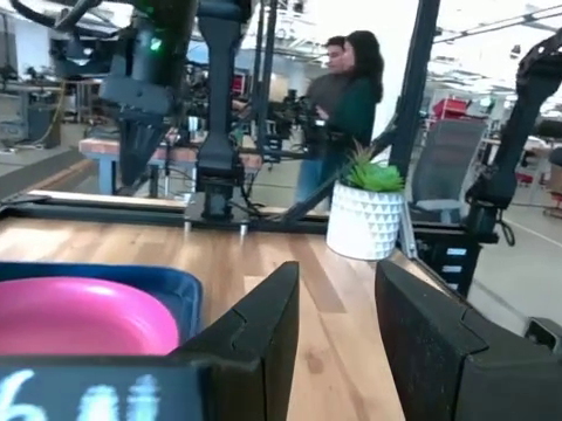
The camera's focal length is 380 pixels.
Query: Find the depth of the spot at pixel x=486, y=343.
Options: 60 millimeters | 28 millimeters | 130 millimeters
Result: 60 millimeters
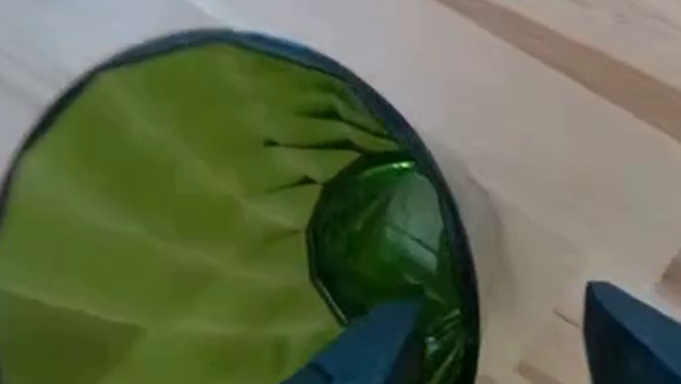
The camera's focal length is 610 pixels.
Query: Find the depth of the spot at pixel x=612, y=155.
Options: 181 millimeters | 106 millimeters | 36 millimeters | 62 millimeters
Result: 181 millimeters
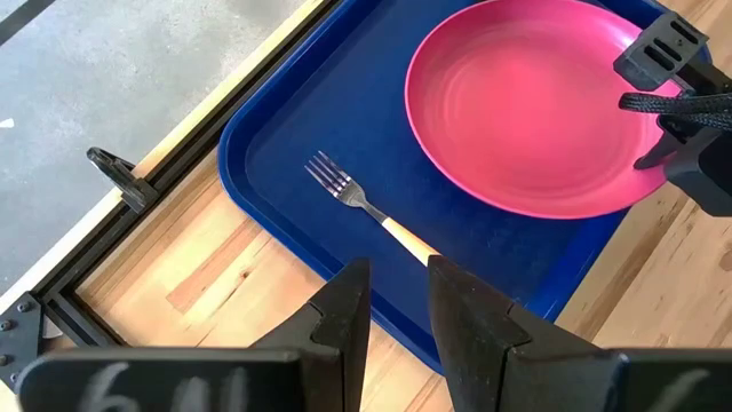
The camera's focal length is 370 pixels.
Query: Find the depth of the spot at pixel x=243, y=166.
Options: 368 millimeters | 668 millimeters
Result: 368 millimeters
